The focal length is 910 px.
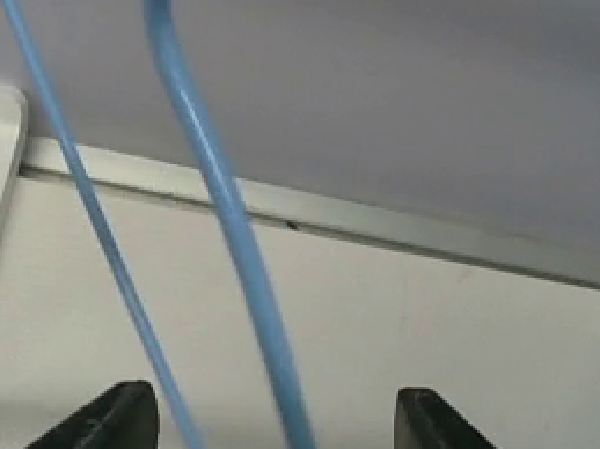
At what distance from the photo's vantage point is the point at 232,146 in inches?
20.66

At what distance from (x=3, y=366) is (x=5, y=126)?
0.436ft

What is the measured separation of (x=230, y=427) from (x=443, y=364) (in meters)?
0.129

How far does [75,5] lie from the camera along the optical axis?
431 millimetres

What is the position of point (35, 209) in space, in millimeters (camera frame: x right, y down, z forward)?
(-148, -8, 512)

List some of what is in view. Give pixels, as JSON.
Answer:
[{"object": "light-blue wire hanger", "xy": [251, 265]}]

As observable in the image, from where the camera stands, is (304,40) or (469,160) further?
(469,160)

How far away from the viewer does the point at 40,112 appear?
521 mm

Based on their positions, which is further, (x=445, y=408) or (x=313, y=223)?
(x=313, y=223)

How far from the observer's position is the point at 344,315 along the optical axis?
51.9 centimetres

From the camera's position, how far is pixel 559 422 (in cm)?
51.6

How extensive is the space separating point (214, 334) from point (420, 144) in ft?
0.504

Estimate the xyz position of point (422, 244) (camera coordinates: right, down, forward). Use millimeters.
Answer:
(75, 13, 553)

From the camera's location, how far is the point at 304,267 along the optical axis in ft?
1.730

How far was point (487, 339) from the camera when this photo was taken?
53.1 cm

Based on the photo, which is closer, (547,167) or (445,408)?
(445,408)

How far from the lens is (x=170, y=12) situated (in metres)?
0.424

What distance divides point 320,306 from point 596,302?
175 millimetres
